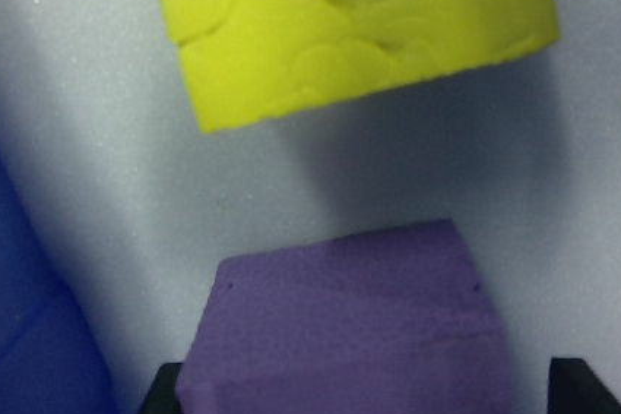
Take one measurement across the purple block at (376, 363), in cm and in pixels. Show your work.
Physical size ≈ 6.2 cm
Opposite edges: (180, 377), (508, 355)
Size in the image = √((508 − 180)² + (377 − 355)²) = 329 px
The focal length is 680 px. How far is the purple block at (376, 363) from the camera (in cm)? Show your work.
Distance = focal length × physical size / size in the image = 680 × 6.2 / 329 = 12.8 cm
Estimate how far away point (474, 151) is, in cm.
17.2
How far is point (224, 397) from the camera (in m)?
0.127
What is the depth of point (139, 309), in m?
0.179
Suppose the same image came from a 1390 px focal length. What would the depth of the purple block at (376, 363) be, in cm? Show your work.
Distance = focal length × physical size / size in the image = 1390 × 6.2 / 329 = 26.2 cm
